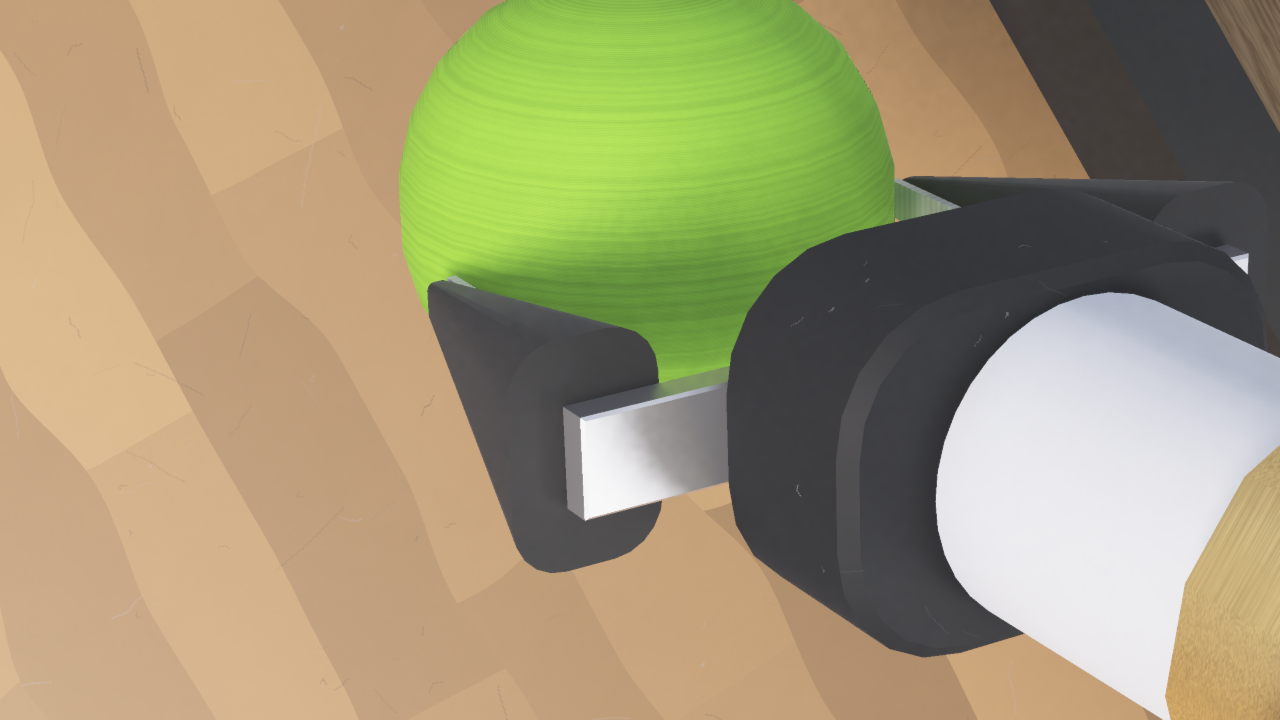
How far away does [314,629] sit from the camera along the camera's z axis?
0.775 meters

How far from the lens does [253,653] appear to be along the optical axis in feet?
2.544

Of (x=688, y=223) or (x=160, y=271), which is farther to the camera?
(x=160, y=271)

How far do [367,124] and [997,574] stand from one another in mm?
359

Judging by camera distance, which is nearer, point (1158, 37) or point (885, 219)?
point (885, 219)

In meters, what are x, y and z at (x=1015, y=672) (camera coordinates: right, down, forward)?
(0.086, 0.072, 0.775)

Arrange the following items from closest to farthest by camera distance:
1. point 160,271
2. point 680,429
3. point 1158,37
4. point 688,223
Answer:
point 680,429, point 688,223, point 1158,37, point 160,271

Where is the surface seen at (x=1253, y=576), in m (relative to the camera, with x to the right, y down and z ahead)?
(0.070, 0.025, 0.387)

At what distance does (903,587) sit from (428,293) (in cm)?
10.7

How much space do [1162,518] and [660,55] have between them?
143mm

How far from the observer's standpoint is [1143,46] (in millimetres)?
655

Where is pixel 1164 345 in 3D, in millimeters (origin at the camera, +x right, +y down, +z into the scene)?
(68, -2, 435)

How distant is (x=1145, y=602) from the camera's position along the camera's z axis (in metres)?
0.413

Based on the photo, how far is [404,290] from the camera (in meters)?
0.775

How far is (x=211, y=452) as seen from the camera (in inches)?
30.51

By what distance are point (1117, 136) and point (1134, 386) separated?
0.285 m

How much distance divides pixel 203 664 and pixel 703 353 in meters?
0.281

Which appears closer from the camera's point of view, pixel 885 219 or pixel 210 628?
pixel 885 219

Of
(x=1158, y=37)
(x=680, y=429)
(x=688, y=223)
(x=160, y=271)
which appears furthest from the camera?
(x=160, y=271)

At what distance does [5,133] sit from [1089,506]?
0.412 metres

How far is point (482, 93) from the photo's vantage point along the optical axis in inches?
20.85

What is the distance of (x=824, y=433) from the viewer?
449 mm

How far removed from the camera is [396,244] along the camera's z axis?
0.775 m
